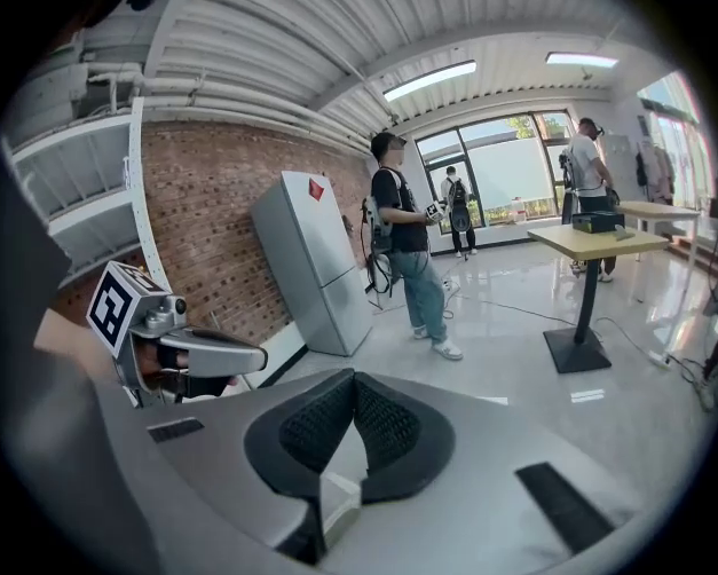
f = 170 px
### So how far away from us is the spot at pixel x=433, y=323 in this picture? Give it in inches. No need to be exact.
43 in.

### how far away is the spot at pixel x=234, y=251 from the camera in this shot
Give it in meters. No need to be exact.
1.22 m.

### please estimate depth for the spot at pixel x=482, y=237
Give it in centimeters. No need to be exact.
300 cm.

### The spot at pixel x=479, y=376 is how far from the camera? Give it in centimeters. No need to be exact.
83 cm.

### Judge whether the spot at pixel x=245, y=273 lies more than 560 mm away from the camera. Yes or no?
Yes.

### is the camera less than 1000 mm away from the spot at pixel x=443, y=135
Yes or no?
No.

